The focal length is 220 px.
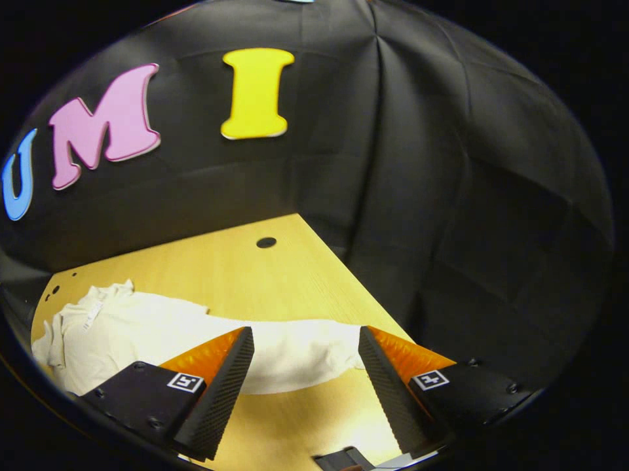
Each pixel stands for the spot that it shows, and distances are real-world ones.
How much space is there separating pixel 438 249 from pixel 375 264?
24.1 cm

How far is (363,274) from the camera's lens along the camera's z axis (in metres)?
0.772

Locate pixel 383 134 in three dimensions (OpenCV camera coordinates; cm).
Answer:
(21.2, -34.3, 53.8)

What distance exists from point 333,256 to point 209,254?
314mm

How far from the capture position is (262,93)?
1.309 ft

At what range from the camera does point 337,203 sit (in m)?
0.692

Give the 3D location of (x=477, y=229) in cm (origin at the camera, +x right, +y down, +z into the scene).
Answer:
(43.3, -2.2, 43.2)

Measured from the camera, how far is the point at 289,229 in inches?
23.54

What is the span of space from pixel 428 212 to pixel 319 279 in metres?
0.381

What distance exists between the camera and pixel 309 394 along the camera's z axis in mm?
202

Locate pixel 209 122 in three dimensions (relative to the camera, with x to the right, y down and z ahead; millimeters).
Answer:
(-247, -316, 392)

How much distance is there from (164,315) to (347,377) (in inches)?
13.10

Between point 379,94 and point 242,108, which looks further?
point 379,94

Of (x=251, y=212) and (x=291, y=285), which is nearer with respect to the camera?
(x=291, y=285)

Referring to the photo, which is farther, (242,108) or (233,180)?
(233,180)

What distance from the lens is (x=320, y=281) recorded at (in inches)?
16.08

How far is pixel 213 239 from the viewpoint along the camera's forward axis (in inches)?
22.10

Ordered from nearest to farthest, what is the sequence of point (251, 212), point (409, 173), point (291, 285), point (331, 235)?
1. point (291, 285)
2. point (409, 173)
3. point (251, 212)
4. point (331, 235)

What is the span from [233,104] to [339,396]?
67.4 centimetres

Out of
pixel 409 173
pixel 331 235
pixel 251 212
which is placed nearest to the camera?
pixel 409 173

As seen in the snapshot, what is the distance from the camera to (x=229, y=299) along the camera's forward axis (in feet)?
1.181

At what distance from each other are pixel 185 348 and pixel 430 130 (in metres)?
0.768

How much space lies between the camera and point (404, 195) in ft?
1.867
